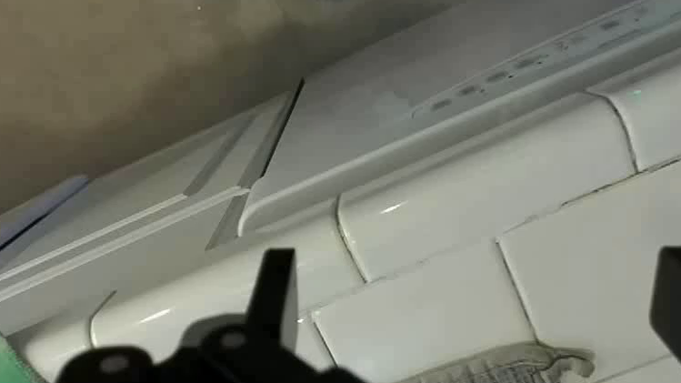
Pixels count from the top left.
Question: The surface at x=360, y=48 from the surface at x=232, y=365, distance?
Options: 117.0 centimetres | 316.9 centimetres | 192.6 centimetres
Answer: 117.0 centimetres

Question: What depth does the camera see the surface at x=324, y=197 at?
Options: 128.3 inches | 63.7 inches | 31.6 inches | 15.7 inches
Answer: 15.7 inches

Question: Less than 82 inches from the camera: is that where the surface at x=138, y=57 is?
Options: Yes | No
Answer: Yes

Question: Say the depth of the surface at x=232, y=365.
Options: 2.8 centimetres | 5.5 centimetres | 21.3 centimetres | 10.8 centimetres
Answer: 10.8 centimetres

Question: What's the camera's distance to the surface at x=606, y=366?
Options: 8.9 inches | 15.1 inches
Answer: 15.1 inches

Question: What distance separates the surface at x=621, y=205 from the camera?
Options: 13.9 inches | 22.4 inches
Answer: 13.9 inches

